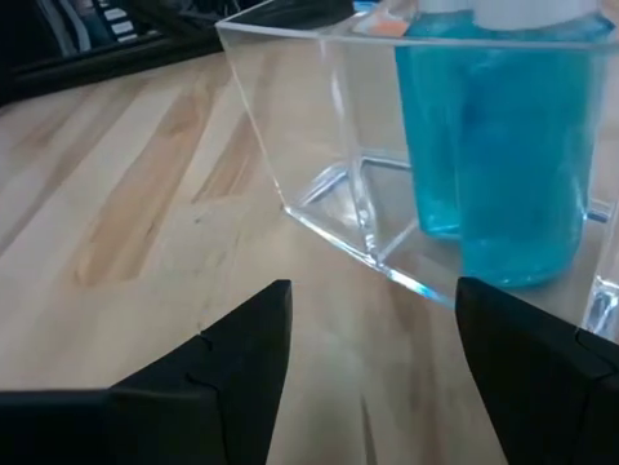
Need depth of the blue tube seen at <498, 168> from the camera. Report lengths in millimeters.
105 mm.

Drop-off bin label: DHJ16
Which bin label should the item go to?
It should go to the bin labeled DHJ16.

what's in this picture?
A wrist camera view of black gripper fingers in front of a clear bin holding bottles of blue liquid on a wooden tabletop.

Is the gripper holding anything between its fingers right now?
No, the gripper is empty.

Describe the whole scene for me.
A clear, open-topped plastic box sits on a light wood surface with two bottles of blue liquid inside it. Two black gripper fingers reach in from the bottom of the frame, and there's a dark object with some clutter at the top left.

